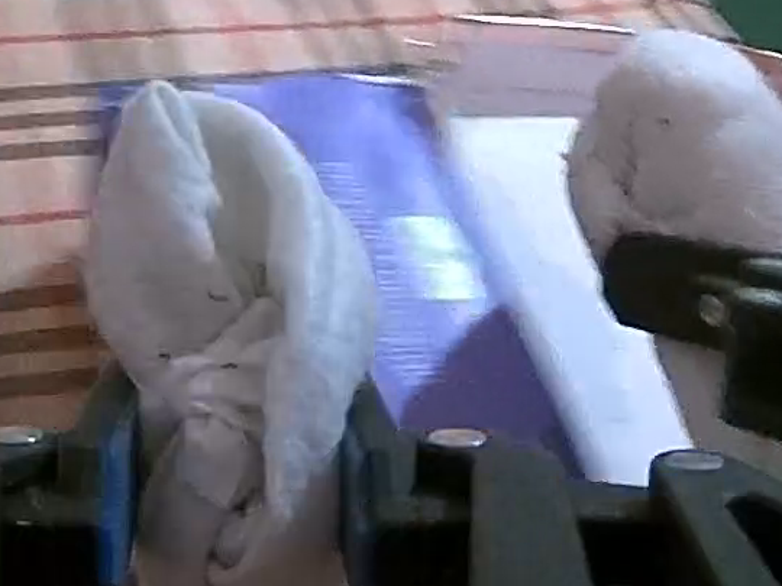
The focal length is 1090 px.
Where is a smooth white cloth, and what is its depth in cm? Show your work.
Pixel: (225, 274)
Edge pixels: (130, 376), (374, 333)
Apparent size = sqrt((374 - 130)^2 + (376 - 333)^2) = 248 px
Real size ≈ 3.0 cm
Distance = focal length * real size / apparent size = 1090 * 3.0 / 248 = 13.2 cm
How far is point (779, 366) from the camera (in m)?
0.12
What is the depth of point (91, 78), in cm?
41.8
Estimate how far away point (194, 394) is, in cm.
12.6
